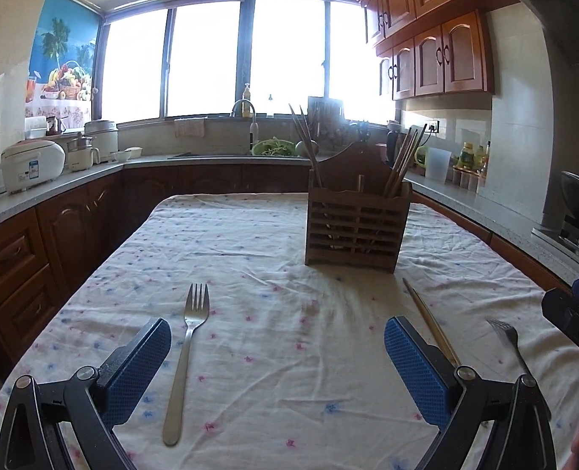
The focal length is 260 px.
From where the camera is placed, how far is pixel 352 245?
0.374 metres

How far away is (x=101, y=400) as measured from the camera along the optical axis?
0.164 ft

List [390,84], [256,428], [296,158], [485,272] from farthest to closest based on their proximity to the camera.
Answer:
[390,84]
[296,158]
[485,272]
[256,428]

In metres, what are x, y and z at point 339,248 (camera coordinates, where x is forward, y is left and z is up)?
(0.384, -0.074, -0.020)

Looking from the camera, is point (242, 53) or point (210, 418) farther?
point (242, 53)

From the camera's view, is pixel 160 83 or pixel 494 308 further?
pixel 160 83

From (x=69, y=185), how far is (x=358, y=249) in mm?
1132

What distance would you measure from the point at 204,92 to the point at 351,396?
7.244 ft

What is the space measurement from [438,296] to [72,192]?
1.274m

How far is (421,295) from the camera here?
323mm

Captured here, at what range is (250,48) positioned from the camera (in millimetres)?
1706

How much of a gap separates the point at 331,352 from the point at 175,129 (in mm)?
1936

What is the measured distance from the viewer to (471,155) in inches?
44.50

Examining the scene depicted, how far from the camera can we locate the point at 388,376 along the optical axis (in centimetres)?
19.8

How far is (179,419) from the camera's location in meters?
0.144

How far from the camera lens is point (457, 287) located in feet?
1.118

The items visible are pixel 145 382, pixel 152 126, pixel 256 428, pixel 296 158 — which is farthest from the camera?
pixel 152 126

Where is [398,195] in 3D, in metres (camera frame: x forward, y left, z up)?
(0.371, -0.166, 0.061)

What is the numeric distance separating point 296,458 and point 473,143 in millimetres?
1602

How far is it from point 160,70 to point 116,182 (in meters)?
1.196

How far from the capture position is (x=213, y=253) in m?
0.399

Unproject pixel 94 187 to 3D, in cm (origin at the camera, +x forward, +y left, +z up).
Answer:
(99.9, 94.0, 24.1)

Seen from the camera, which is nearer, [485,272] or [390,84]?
[485,272]
